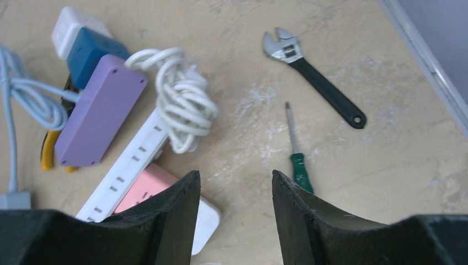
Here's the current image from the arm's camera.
Should a rope on the white power strip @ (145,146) be pulled rightwards to centre it in the frame? Yes
In image coordinates where y increases downward, which object has the bigger y value: the white power strip or the plug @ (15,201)? The plug
With the camera looking straight north, which compass direction, east or west, leads from the white power strip toward the plug? West
